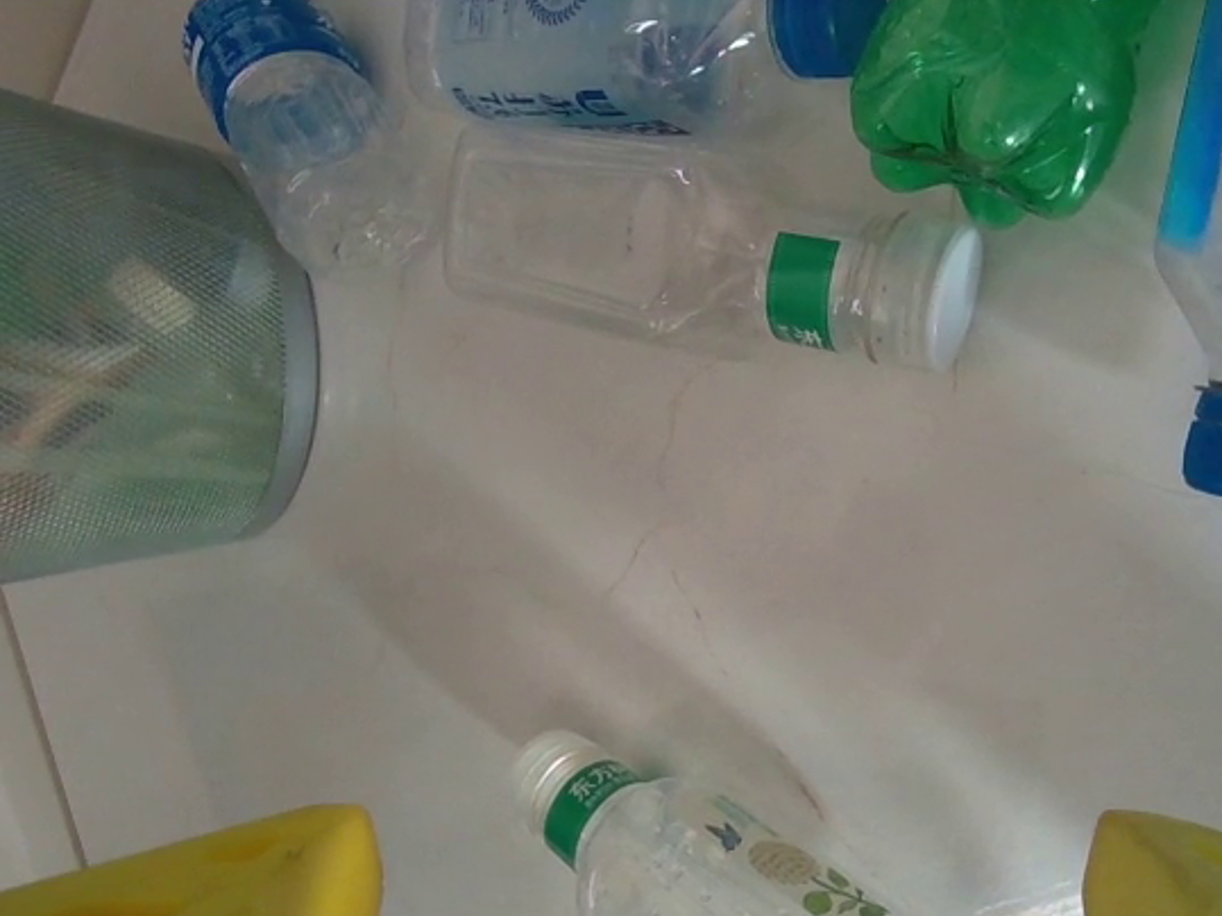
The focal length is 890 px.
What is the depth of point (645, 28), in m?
0.247
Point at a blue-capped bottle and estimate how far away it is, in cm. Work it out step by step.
Pixel: (334, 175)
Edge pixels: (244, 160), (372, 89)
Apparent span = √((372 − 244)² + (160 − 89)²) = 146 px
Real span ≈ 6.1 cm
Depth = focal length × real span ÷ apparent span = 890 × 6.1 ÷ 146 = 37.2 cm
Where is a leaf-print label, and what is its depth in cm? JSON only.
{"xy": [819, 885], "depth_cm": 25.3}
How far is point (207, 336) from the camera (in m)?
0.394
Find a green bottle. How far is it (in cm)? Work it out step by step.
Pixel: (989, 91)
Edge pixels: (853, 107), (1130, 107)
Apparent span = 1130 − 853 = 277 px
Real span ≈ 5.8 cm
Depth = focal length × real span ÷ apparent span = 890 × 5.8 ÷ 277 = 18.6 cm
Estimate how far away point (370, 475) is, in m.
0.427
